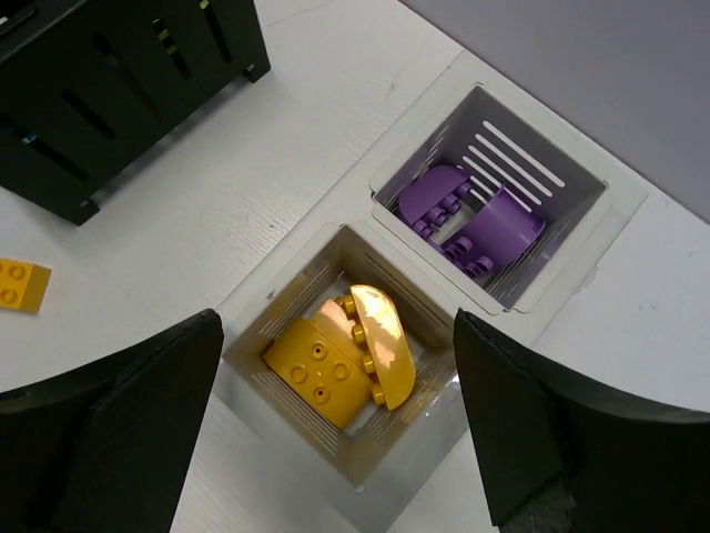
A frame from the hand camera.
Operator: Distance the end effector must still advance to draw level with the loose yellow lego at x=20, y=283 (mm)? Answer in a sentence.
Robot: Measured along the approach axis, the fingertips are short of the loose yellow lego at x=20, y=283 by 92mm.
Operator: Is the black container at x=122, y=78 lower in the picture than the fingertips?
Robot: No.
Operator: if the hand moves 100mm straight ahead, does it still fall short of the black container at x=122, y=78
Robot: yes
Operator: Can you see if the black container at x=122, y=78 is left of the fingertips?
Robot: yes
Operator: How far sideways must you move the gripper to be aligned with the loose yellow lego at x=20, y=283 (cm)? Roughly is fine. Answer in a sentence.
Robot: The arm's lateral step to align the jaws with the loose yellow lego at x=20, y=283 is 22cm to the left.
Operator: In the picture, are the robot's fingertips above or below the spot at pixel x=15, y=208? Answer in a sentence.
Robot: The robot's fingertips appear below the spot at pixel x=15, y=208 in the picture.
